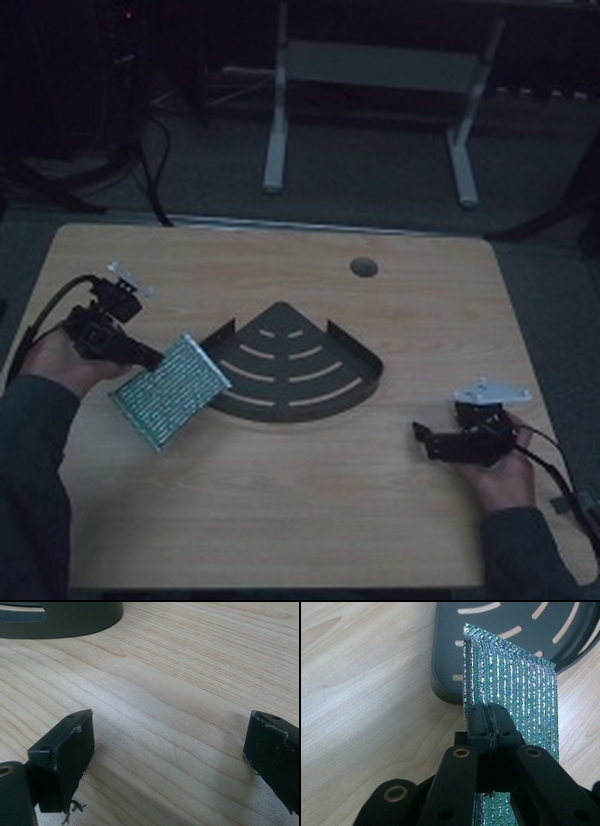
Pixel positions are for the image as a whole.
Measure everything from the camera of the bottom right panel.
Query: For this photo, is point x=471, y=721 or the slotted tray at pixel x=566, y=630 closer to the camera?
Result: point x=471, y=721
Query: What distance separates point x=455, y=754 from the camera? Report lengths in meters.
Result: 0.074
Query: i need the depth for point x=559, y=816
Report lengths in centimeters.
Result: 4.5
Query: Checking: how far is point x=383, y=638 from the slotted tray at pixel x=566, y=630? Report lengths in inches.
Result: 8.8
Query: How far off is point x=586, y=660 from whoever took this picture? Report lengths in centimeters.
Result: 24.7
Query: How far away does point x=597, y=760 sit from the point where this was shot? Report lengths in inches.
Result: 9.1
